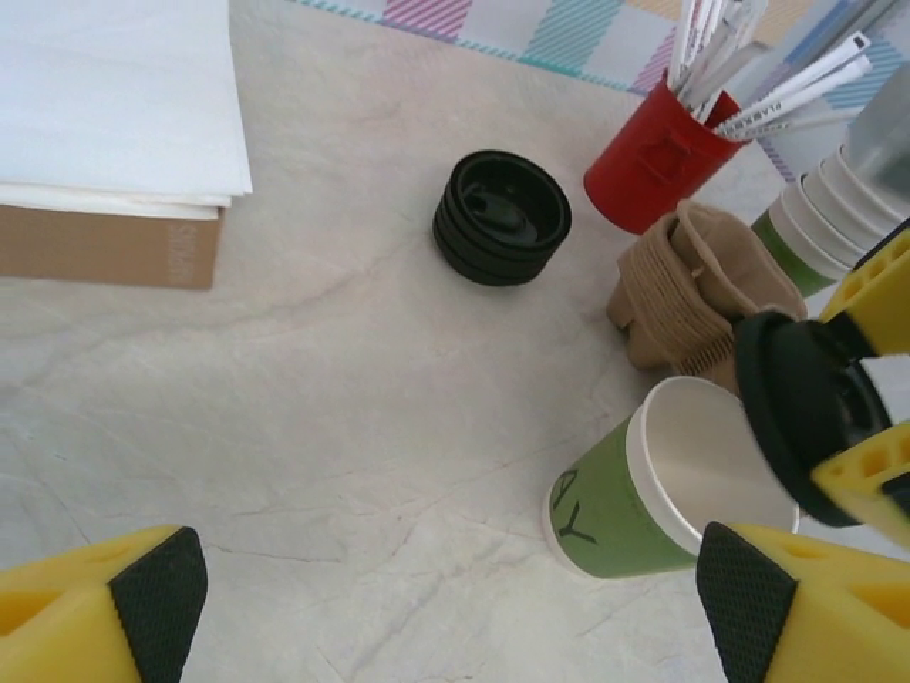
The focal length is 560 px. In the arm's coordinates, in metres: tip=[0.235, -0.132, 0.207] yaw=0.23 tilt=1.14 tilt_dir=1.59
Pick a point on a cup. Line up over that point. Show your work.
Cup: pixel (630, 511)
Where the gripper would land: (263, 674)
Error right in the image ≈ 0.136 m
Error up in the image ≈ 0.061 m
Image right, in the arm's axes = (cos(yaw), sin(yaw)) = (cos(0.23), sin(0.23)) = (0.974, 0.228)
Image up, in the arm's axes = (-sin(yaw), cos(yaw)) = (-0.228, 0.974)
Move = error right * image right + error up * image up = 0.136 * (0.974, 0.228) + 0.061 * (-0.228, 0.974) = (0.119, 0.090) m
Target = tip + move = (0.235, -0.132) + (0.119, 0.090) = (0.354, -0.042) m
Distance to move = sqrt(0.119^2 + 0.090^2) = 0.149 m
Already lined up (within 0.02 m)? 0.149 >= 0.02, so no
